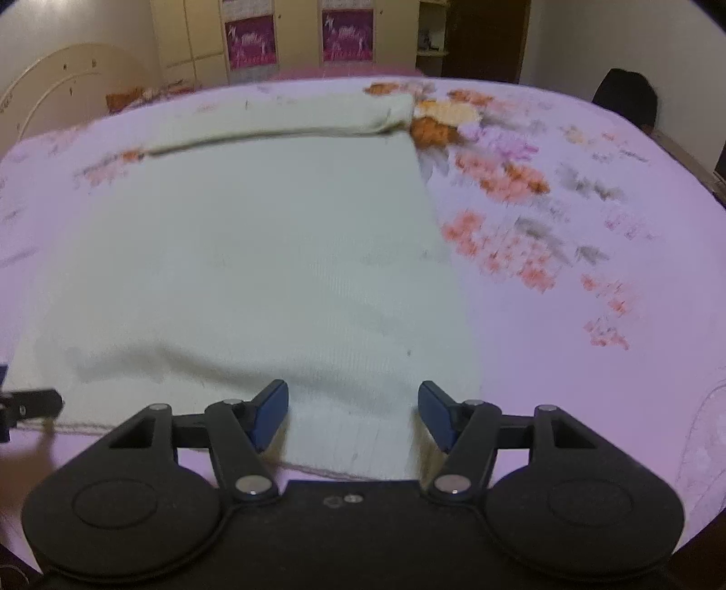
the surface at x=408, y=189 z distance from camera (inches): 11.6
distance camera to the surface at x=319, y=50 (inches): 79.8
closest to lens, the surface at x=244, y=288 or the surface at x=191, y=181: surface at x=244, y=288
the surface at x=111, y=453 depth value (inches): 2.2
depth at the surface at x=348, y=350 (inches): 7.3
